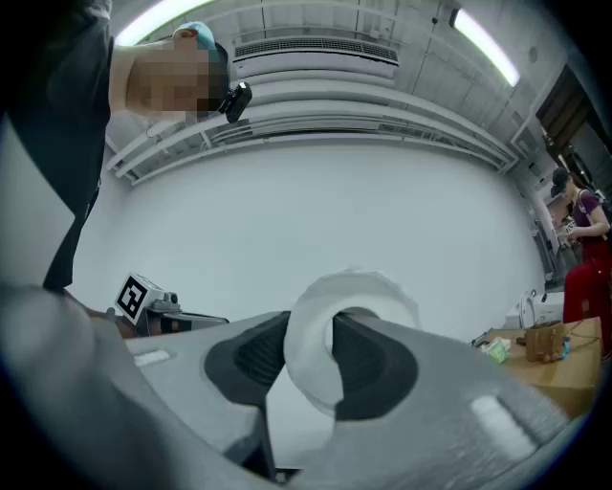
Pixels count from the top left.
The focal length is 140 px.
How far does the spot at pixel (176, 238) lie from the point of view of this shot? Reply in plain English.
Approximately 33.7 inches.
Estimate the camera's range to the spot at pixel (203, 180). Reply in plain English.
Its depth is about 42.4 inches.
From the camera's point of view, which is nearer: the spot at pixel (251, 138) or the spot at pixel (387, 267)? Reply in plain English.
Going with the spot at pixel (387, 267).
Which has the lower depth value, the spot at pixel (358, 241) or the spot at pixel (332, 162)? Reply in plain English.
The closer one is the spot at pixel (358, 241).
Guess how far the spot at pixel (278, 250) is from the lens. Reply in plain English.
It's about 32.6 inches away.
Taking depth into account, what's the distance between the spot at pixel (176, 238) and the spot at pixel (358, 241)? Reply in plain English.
50.5 inches or so.
